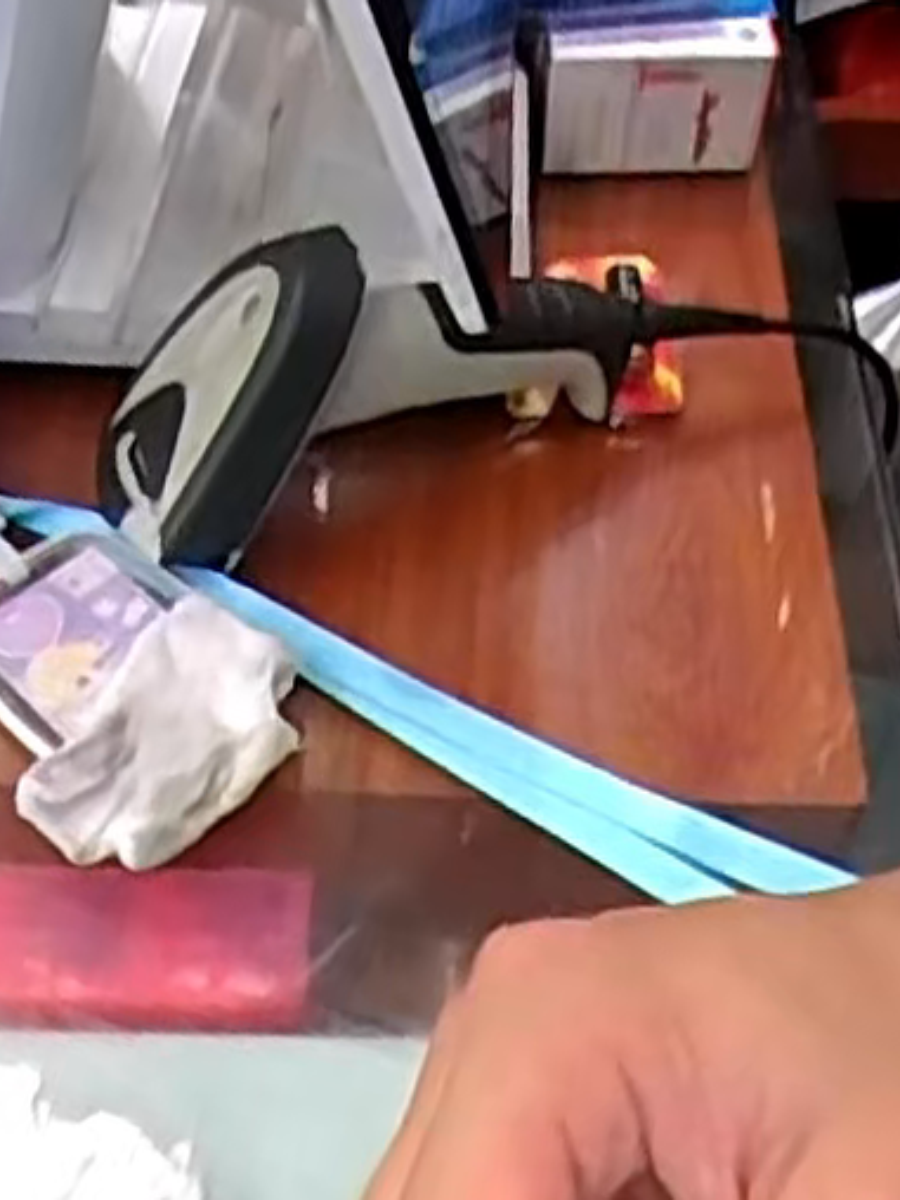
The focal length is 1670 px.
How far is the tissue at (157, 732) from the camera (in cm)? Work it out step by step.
Edge pixels: (273, 637), (66, 860)
Real span: about 9.0 cm
Span in pixels = sqrt((273 - 66)^2 + (860 - 637)^2) = 304 px
Distance = focal length * real span / span in pixels = 1670 * 9.0 / 304 = 49.4 cm
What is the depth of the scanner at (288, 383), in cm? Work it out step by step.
Edge pixels: (102, 505), (620, 302)
Real span: about 18.3 cm
Span in pixels = sqrt((620 - 102)^2 + (505 - 302)^2) = 556 px
Distance = focal length * real span / span in pixels = 1670 * 18.3 / 556 = 55.0 cm
